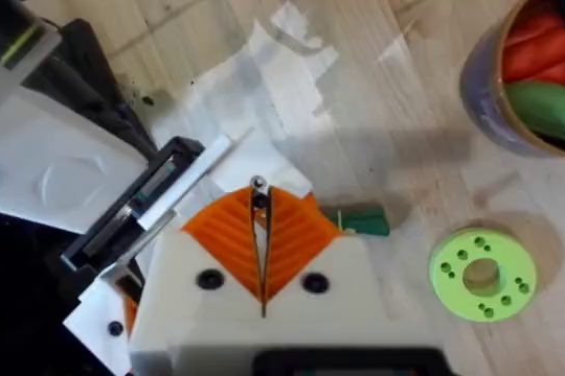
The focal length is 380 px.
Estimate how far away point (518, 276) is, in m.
0.355
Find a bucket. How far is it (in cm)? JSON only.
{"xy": [490, 110], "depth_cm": 30.3}
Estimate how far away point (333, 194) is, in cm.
39.9
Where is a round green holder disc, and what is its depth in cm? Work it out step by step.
Pixel: (490, 302)
Edges: (482, 229), (482, 321)
Span in pixels = 321 - 229 = 92 px
True span ~ 8.9 cm
Distance = focal length * true span / span in pixels = 380 * 8.9 / 92 = 36.8 cm
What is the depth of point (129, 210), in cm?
22.8
